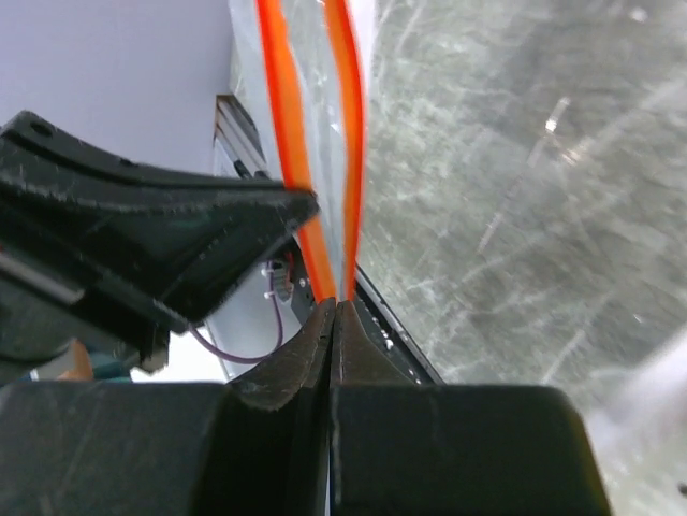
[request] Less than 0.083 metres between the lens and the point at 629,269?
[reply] no
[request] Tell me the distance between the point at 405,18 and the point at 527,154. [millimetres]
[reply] 143 millimetres
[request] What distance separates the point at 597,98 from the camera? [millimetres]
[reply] 200 millimetres
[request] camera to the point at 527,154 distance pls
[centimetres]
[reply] 23.6 centimetres
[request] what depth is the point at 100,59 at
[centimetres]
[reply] 55.7 centimetres
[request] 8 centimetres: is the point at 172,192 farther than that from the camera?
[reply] yes
